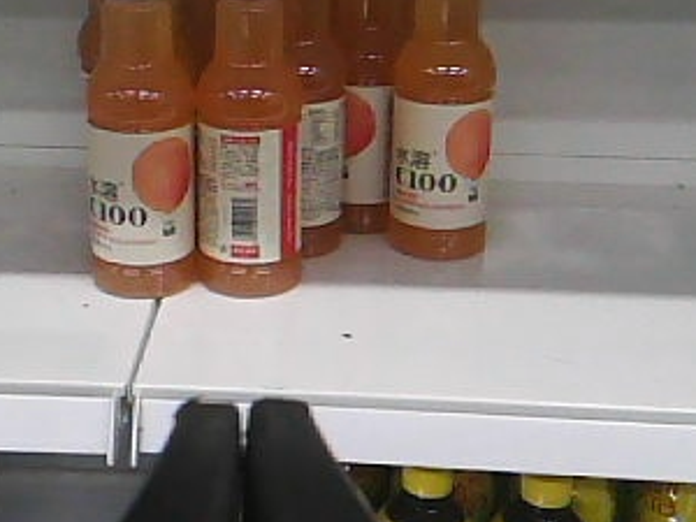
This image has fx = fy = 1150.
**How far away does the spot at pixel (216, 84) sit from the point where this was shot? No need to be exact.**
25 inches.

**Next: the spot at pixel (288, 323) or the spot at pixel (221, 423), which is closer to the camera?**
The spot at pixel (221, 423).

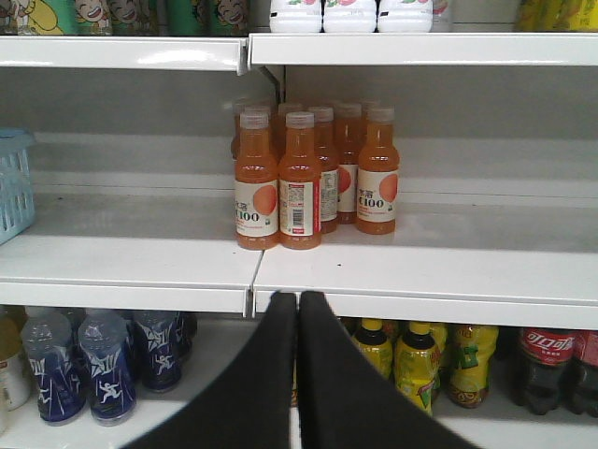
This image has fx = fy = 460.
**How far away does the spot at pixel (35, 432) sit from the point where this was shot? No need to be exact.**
29 inches.

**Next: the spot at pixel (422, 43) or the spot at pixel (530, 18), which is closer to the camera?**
The spot at pixel (422, 43).

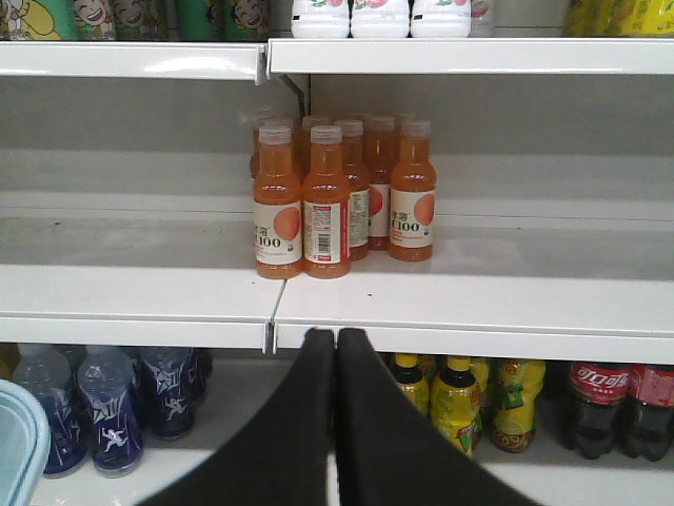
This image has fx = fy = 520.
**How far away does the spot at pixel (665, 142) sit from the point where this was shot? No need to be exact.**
32 inches.

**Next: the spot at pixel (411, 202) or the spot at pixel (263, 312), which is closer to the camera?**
The spot at pixel (263, 312).

